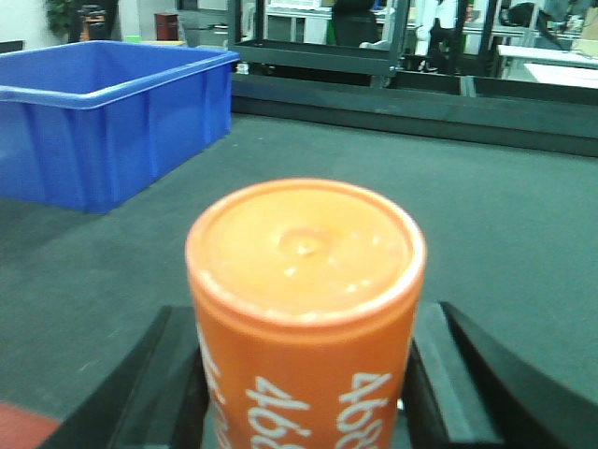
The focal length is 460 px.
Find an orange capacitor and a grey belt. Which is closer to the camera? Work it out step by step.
Orange capacitor: at (304, 280), depth: about 7.6 cm
Grey belt: at (485, 215), depth: about 71.8 cm
Compare the depths: 7.6 < 71.8
Closer: orange capacitor
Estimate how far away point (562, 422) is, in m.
0.065
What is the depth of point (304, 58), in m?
1.816
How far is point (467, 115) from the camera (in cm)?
101.7
